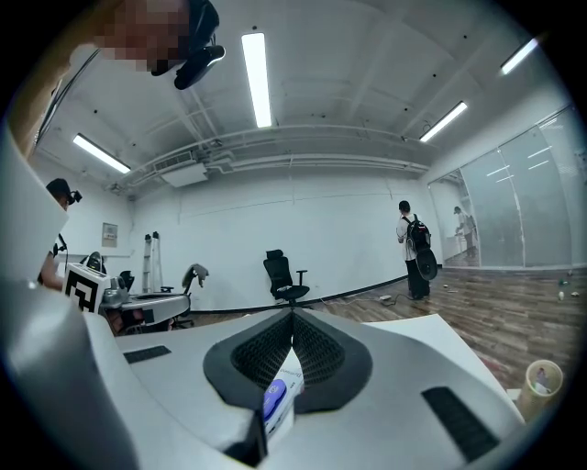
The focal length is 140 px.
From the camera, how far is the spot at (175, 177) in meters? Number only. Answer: 2.02
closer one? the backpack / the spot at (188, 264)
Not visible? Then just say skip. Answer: backpack
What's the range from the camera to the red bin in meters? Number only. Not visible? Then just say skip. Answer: skip
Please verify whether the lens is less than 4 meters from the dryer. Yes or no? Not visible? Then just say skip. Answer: skip
